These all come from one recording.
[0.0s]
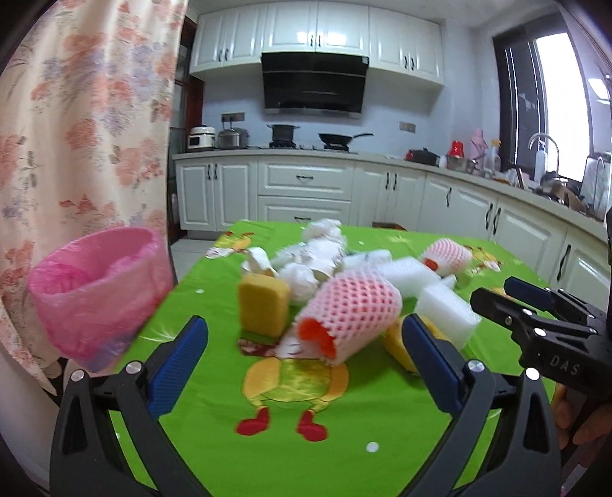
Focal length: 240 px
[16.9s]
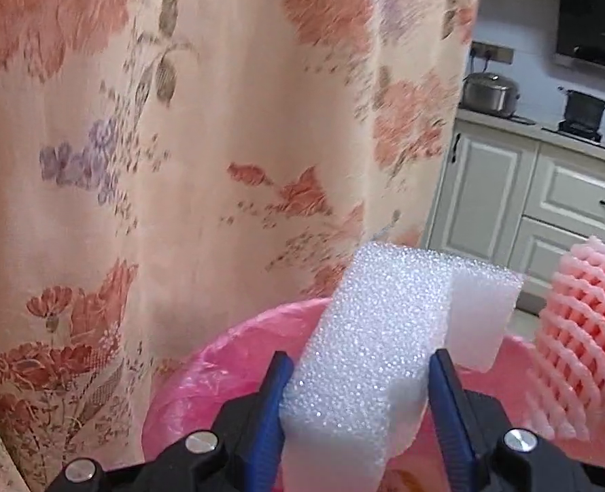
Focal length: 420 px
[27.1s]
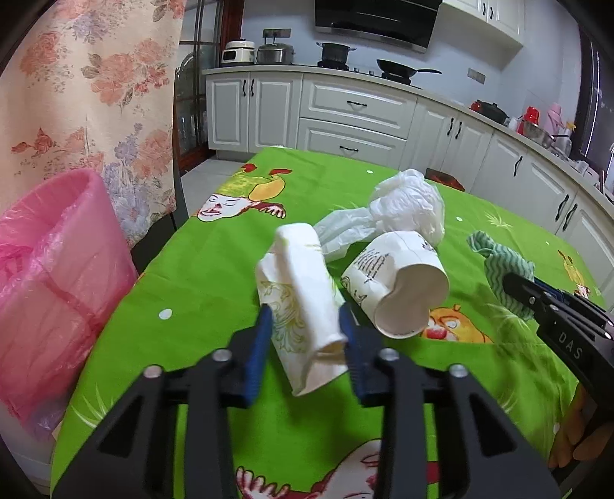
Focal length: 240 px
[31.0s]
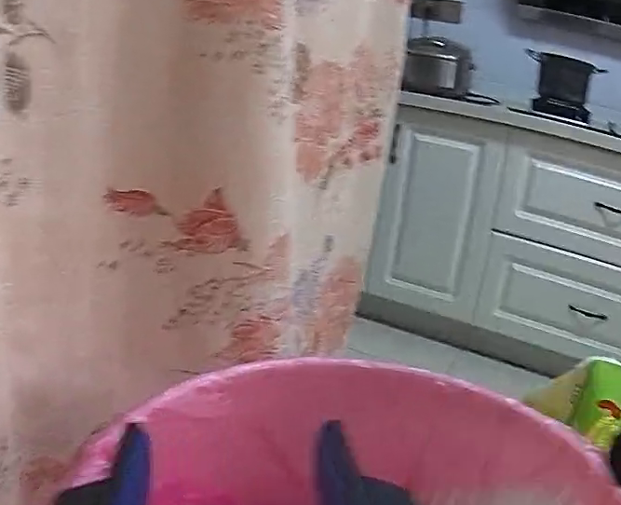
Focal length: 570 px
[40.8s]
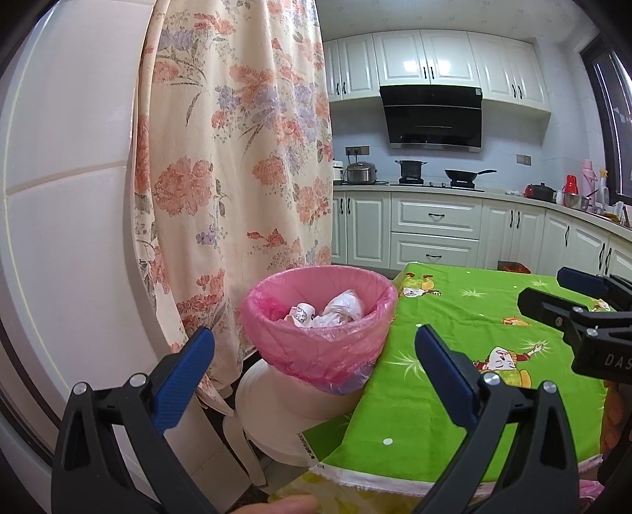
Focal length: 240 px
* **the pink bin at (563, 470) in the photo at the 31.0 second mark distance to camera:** 25 centimeters
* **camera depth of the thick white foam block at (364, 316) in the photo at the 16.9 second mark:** 12 centimeters
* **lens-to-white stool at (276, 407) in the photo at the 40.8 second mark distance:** 40 centimeters
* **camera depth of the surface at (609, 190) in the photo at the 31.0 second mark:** 154 centimeters
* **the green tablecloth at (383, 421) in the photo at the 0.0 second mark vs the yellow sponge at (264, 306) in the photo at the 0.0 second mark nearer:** the green tablecloth
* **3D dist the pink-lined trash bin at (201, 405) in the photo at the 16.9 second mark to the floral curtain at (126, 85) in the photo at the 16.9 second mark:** 17 centimeters
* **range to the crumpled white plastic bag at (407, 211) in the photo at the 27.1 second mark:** 17 centimeters
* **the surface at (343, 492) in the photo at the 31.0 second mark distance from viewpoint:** 10 centimeters
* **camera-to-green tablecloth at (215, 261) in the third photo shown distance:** 18 centimeters
